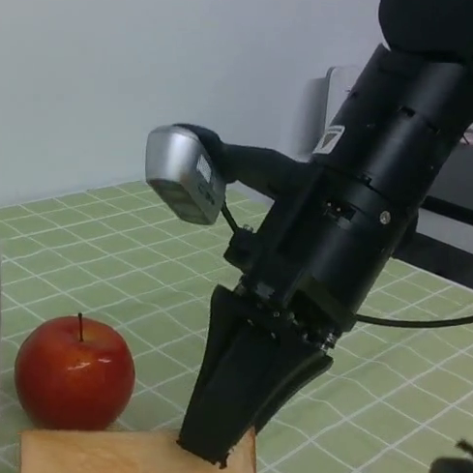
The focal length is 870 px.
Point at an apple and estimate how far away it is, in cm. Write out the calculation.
Location: (74, 372)
Edges: (14, 371), (134, 371)
Apparent size = 134 − 14 = 120 px
Physical size ≈ 8.0 cm
Depth = focal length × physical size ÷ apparent size = 870 × 8.0 ÷ 120 = 58.0 cm
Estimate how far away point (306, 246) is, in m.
0.38
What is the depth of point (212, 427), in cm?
40.5
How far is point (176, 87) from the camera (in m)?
1.09
